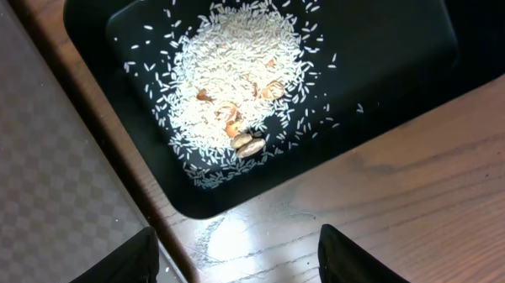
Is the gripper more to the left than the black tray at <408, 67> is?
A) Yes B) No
A)
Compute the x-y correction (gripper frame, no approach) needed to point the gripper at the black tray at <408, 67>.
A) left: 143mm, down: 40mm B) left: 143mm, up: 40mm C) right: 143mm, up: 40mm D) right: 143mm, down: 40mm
C)
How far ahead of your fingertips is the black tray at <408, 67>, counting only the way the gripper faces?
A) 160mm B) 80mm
A)
